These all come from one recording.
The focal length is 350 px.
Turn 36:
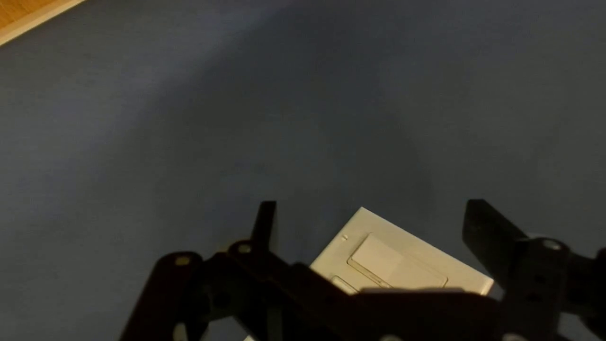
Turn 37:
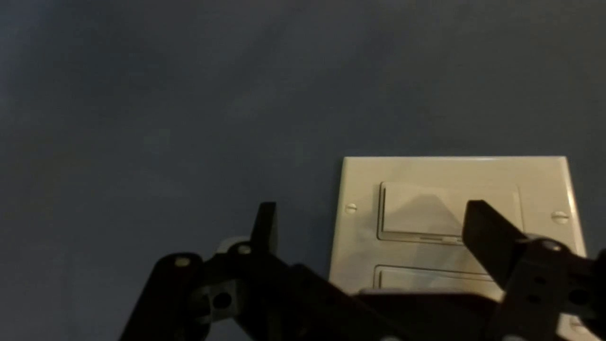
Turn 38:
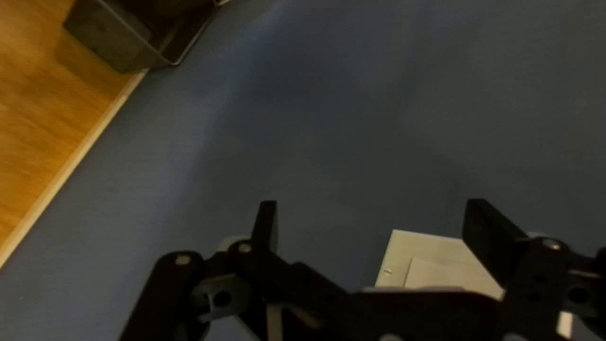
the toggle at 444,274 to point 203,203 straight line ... 33.2 cm
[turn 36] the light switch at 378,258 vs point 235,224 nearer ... The light switch at 378,258
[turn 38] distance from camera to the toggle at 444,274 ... 22.5 cm
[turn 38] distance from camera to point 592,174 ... 22.0 cm
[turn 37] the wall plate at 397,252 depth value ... 17.3 cm
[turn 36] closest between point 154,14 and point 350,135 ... Point 350,135
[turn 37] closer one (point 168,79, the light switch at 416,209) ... The light switch at 416,209
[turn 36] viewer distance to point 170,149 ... 42.5 cm
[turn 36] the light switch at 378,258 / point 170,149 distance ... 28.8 cm
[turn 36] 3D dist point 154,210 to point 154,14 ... 55.4 cm
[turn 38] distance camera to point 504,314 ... 7.6 cm
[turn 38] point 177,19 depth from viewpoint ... 114.1 cm
